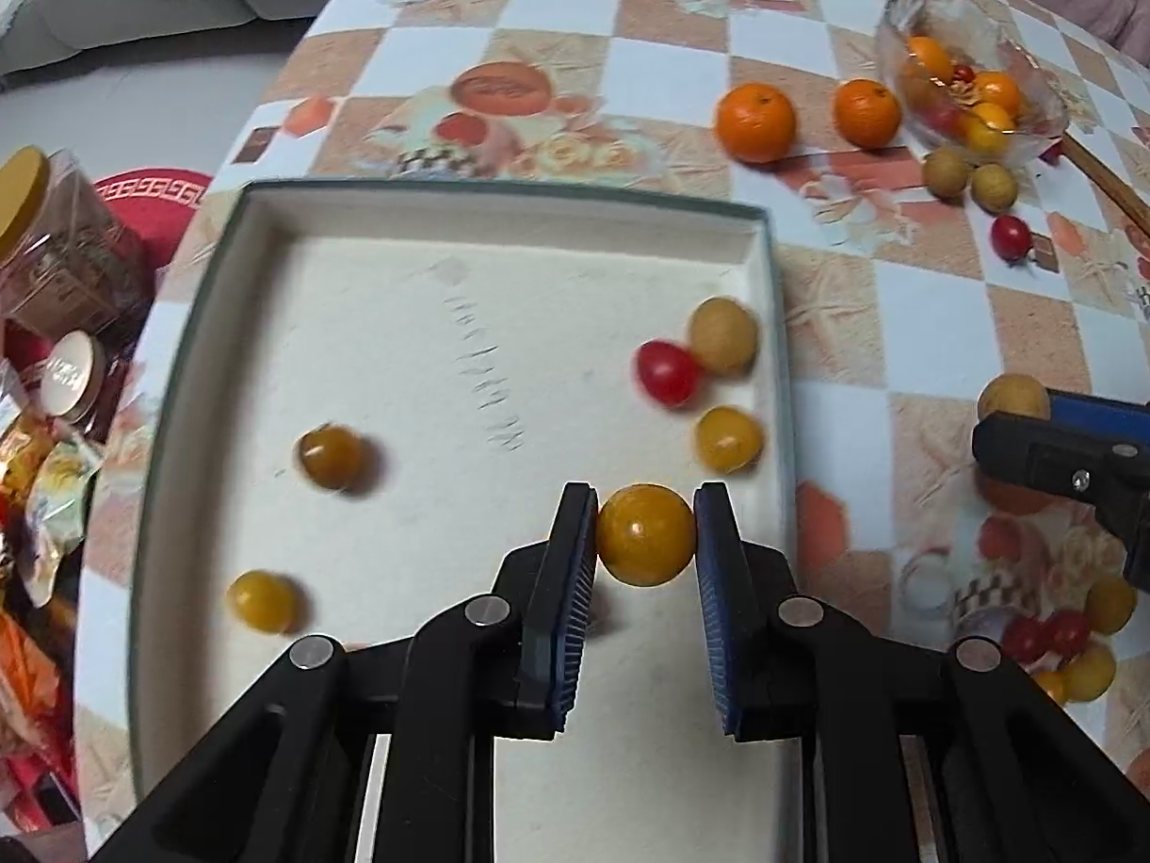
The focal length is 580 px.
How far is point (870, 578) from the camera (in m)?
0.189
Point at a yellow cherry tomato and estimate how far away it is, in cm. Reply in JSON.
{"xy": [648, 533], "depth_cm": 11.0}
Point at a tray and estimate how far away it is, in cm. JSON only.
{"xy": [470, 325], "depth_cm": 20.7}
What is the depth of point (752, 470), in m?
0.196
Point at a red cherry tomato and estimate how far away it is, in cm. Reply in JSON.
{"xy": [669, 372], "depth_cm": 19.0}
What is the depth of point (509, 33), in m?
0.285
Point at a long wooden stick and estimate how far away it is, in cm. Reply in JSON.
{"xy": [1093, 168], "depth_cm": 30.2}
